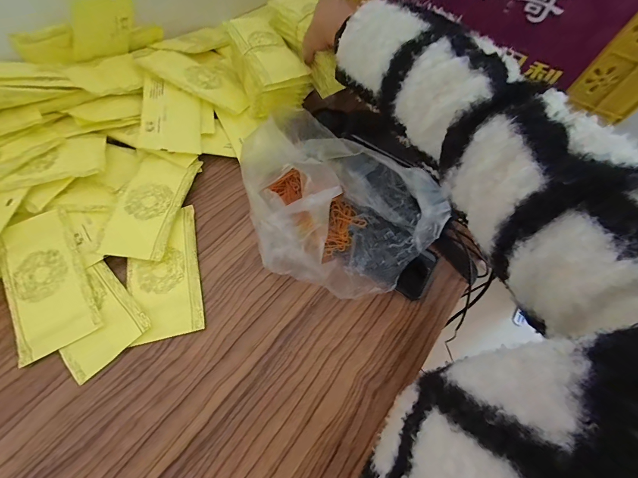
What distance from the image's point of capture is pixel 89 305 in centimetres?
33.1

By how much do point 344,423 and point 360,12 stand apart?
0.443 metres

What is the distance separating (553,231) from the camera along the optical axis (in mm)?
184

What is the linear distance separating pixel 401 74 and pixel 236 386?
1.196ft

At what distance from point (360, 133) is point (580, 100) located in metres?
0.288

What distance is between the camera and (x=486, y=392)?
0.571ft

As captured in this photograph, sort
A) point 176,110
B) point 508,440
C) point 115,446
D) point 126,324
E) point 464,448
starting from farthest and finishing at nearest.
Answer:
point 176,110 → point 126,324 → point 115,446 → point 464,448 → point 508,440

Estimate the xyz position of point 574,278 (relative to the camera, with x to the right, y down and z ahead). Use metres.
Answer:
(0.149, 0.023, 0.171)

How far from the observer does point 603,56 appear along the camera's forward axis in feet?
1.124

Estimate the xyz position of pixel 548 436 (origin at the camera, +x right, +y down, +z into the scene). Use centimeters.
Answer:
(10.9, 9.4, 14.0)

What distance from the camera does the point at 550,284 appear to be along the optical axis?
183 mm

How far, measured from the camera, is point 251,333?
346mm

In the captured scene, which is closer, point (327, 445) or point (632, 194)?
point (632, 194)

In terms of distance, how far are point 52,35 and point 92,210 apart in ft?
0.993

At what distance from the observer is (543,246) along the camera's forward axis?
18.8cm

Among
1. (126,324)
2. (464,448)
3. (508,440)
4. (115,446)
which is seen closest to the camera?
(508,440)

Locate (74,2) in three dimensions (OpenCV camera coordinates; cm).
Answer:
(-33.4, -32.3, 40.3)

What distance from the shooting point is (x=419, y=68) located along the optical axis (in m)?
0.269

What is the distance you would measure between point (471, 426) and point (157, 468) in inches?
11.23

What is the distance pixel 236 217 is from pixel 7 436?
12.37 inches

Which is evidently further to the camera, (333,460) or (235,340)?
(235,340)

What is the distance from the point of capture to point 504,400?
16.3 centimetres
